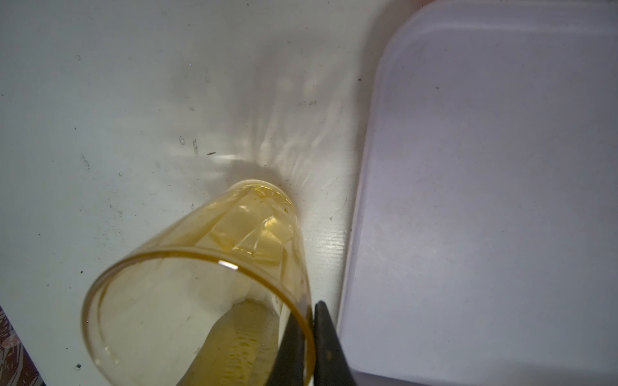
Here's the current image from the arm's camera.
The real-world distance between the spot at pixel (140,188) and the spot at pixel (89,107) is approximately 2.5 in.
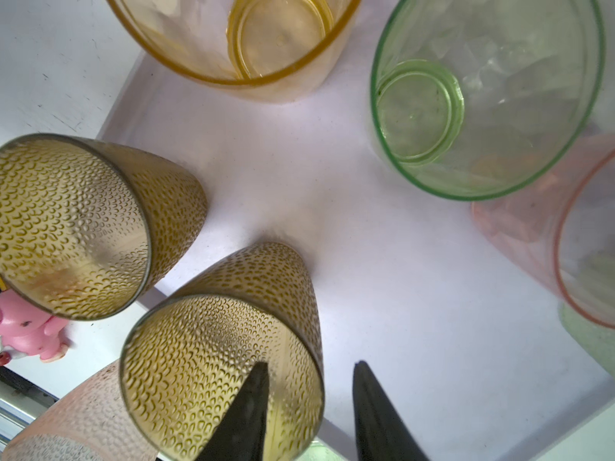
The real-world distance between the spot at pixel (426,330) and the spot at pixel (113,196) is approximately 8.9 in.
